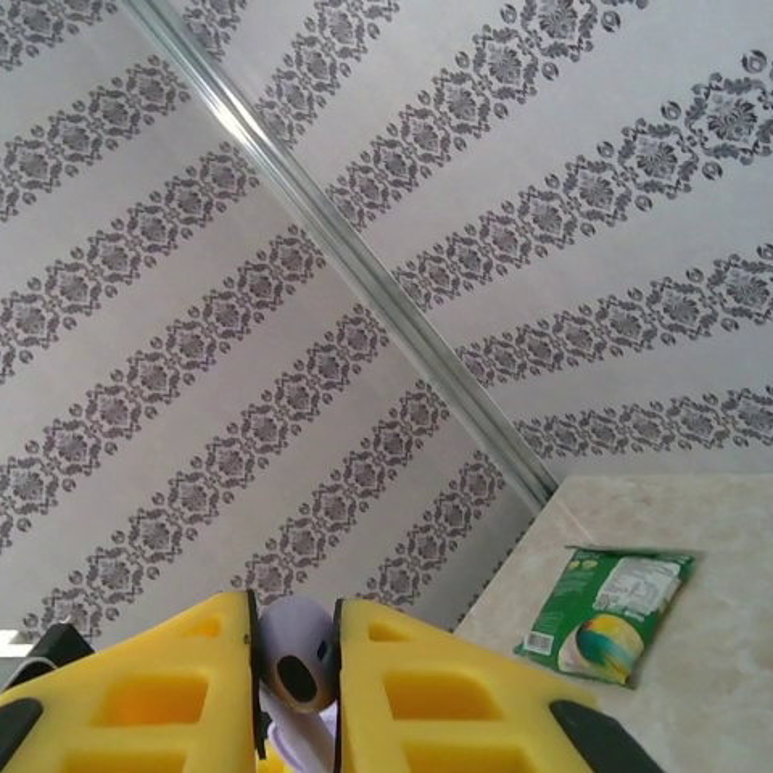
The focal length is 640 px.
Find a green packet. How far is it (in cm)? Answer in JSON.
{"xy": [598, 620], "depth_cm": 59.1}
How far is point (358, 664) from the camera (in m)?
0.07
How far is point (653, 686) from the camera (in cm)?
53.0
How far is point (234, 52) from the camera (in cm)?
76.8
